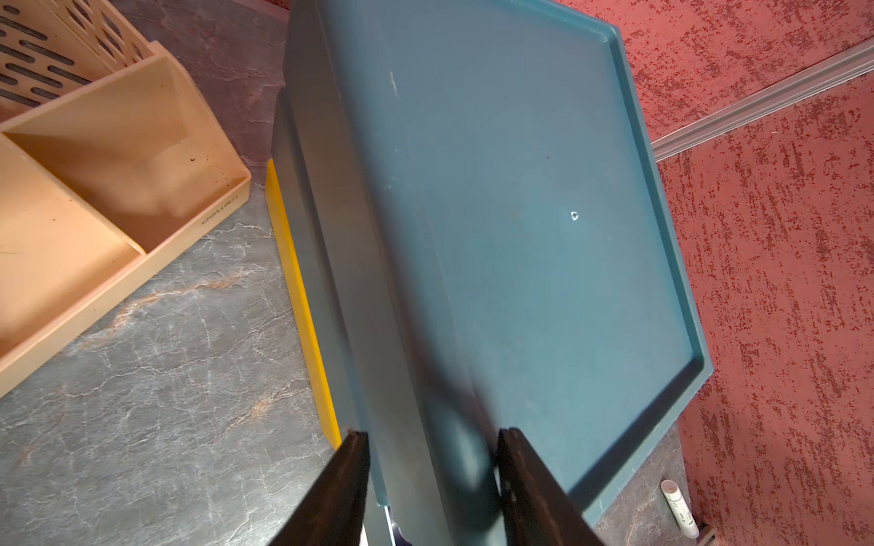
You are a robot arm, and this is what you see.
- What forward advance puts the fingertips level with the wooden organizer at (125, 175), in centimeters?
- 16.7 cm
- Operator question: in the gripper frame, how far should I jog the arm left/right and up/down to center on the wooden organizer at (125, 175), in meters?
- 0.225 m left, then 0.046 m up
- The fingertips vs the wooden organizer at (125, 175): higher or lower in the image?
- lower
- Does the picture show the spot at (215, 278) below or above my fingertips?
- above
